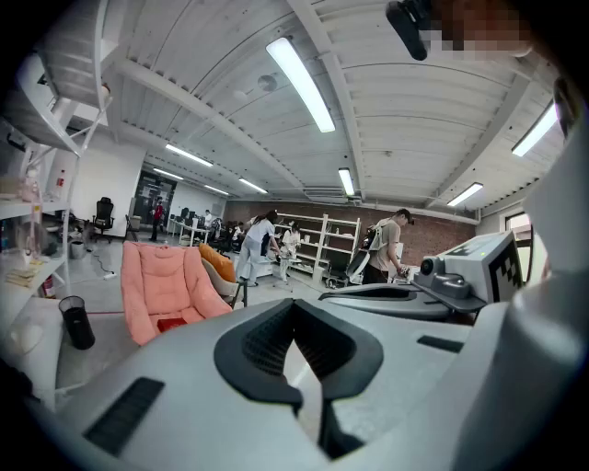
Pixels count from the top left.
point x=185, y=273 depth value: 0.97 metres
point x=294, y=119 distance from lens: 1.82 metres
spatial distance point x=294, y=119 to point x=212, y=168: 3.66 metres
Euclidean distance point x=340, y=224 to point x=175, y=220: 6.09 metres
point x=212, y=168 farther than point x=249, y=146 by: 1.64 metres
sensor-to-point x=306, y=157 distance: 2.91 metres
